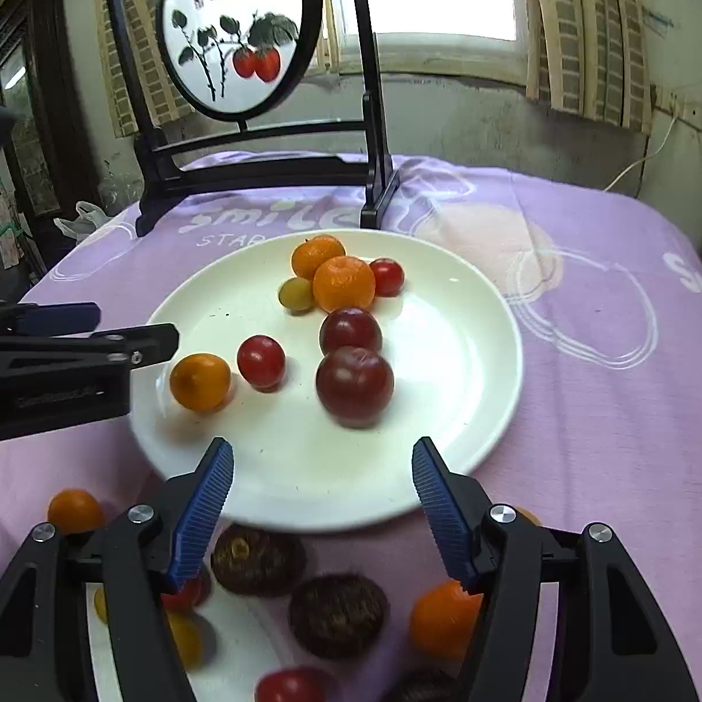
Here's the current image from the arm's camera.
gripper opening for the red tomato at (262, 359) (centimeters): 3.3
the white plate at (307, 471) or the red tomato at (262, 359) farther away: red tomato
